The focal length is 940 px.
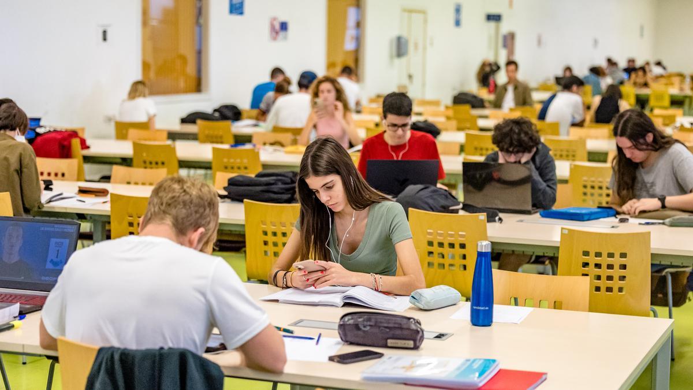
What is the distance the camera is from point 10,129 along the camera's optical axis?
15.8 feet

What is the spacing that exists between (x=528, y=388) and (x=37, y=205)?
134 inches

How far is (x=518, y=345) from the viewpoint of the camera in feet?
8.14

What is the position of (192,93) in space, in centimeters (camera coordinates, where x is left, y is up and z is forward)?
(202, 134, 1236)

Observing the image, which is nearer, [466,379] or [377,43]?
[466,379]

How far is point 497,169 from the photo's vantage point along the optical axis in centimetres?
467

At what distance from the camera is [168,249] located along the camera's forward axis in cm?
206

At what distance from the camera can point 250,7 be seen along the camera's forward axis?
1320cm

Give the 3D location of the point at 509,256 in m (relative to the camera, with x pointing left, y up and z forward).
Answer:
(-0.81, -0.30, 4.68)

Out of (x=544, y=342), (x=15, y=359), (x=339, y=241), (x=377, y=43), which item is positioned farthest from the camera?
(x=377, y=43)

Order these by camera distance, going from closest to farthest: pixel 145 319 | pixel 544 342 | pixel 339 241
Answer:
pixel 145 319 → pixel 544 342 → pixel 339 241

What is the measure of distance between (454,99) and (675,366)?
9842 mm

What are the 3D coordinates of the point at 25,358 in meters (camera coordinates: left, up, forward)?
(1.54, -0.78, 4.50)

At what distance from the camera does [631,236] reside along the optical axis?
357 centimetres

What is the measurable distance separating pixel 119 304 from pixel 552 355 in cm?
109

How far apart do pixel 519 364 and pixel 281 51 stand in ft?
39.7

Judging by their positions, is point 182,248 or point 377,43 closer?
point 182,248

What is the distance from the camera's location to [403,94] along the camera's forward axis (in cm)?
505

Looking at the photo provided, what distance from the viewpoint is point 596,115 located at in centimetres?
1149

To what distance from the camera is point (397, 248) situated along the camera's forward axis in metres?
3.20

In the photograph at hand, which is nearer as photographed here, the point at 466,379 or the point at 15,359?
the point at 466,379

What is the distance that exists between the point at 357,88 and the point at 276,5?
7.53 feet

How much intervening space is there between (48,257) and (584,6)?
24.3 metres
